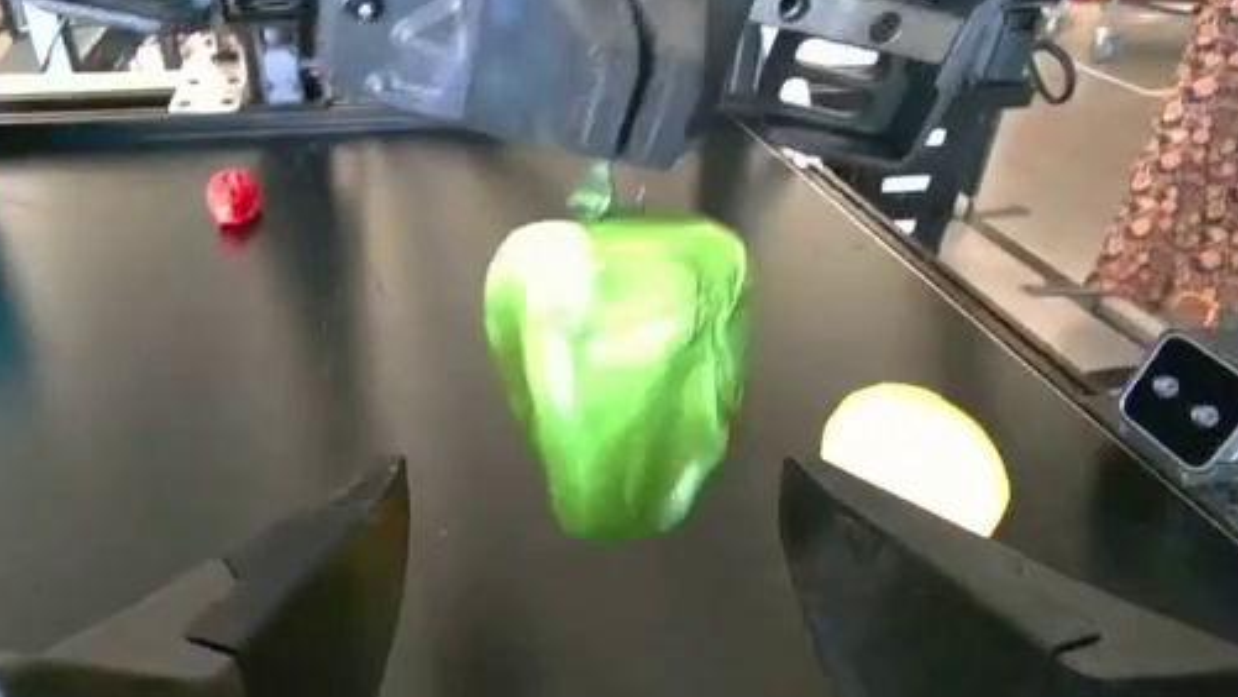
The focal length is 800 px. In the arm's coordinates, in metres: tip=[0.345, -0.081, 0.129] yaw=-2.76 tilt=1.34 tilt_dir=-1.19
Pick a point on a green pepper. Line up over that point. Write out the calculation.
Green pepper: pixel (616, 315)
Spot straight below the gripper: (605, 497)
Error right in the image ≈ 0.000 m
Error up in the image ≈ -0.001 m
Image right, in the arm's axes = (cos(yaw), sin(yaw)) = (cos(-2.76), sin(-2.76)) = (-0.928, -0.372)
Image up, in the arm's axes = (-sin(yaw), cos(yaw)) = (0.372, -0.928)
Move = error right · image right + error up · image up = 0.000 · (-0.928, -0.372) + (-0.001) · (0.372, -0.928) = (0.000, 0.001) m
Goal = tip + move = (0.345, -0.081) + (0.000, 0.001) = (0.345, -0.080) m
Length of the move = √(0.000² + 0.001²) = 0.001 m
Lined up to begin with (within 0.02 m)? 0.001 < 0.02, so yes
